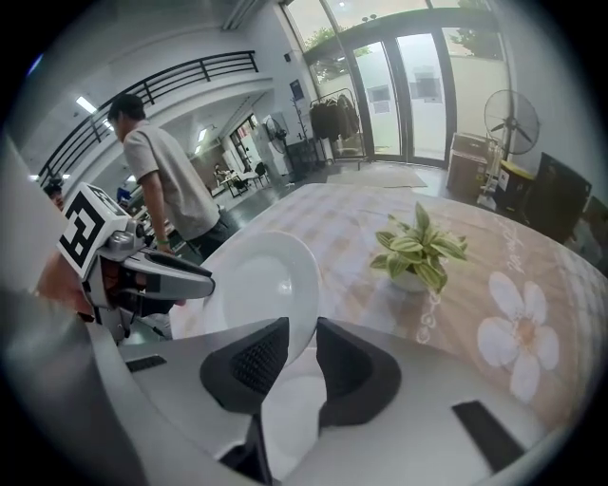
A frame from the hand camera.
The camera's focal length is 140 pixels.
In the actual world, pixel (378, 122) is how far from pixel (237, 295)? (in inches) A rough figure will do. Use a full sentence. The vector from pixel (378, 122) to pixel (237, 295) has a length of 131 inches.
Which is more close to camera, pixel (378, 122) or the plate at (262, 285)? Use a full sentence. Of the plate at (262, 285) and pixel (378, 122), the one nearer the lens is the plate at (262, 285).
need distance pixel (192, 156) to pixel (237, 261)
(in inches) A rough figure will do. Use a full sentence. Pixel (237, 261) lies at a distance from pixel (192, 156) of about 263 inches.
